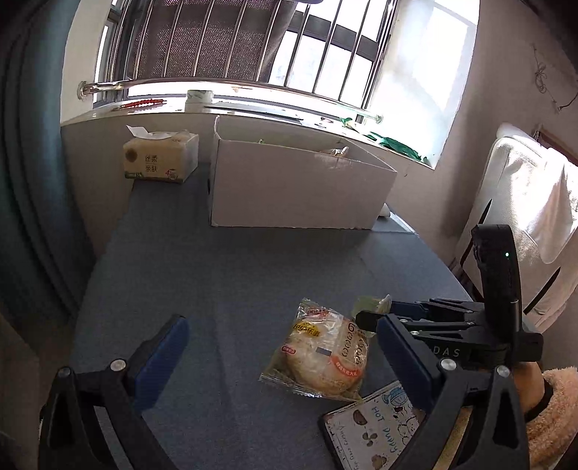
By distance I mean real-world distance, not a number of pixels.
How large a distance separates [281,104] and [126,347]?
1050 millimetres

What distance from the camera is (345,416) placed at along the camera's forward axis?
13.0 centimetres

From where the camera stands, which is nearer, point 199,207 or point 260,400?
point 260,400

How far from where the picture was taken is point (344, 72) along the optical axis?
81.0 centimetres

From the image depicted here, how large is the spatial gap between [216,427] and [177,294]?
129 millimetres

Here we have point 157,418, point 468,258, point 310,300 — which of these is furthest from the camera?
point 468,258

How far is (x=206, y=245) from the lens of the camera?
0.869 feet

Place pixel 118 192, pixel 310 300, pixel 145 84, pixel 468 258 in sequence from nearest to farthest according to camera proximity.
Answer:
pixel 310 300 → pixel 118 192 → pixel 145 84 → pixel 468 258

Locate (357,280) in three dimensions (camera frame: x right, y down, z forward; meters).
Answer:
(0.089, 0.058, 0.280)

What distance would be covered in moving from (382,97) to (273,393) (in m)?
1.225

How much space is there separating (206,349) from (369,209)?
0.323 meters

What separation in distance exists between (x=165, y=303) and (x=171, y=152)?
273 millimetres

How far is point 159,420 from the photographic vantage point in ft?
0.329

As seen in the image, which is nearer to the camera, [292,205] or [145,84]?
[292,205]

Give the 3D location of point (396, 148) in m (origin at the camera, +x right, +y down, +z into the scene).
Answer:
(0.366, -0.299, 0.681)

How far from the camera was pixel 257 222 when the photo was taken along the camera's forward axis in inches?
12.47

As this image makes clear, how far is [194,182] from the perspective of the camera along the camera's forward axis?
39.6cm

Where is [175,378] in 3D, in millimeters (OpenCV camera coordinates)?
(-87, 108, 133)

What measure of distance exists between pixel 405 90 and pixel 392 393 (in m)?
1.095

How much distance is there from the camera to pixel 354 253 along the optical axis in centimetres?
32.9

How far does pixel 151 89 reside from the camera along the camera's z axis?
71.7cm

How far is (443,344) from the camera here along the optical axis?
0.116 meters

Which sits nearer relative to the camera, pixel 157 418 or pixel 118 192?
pixel 157 418
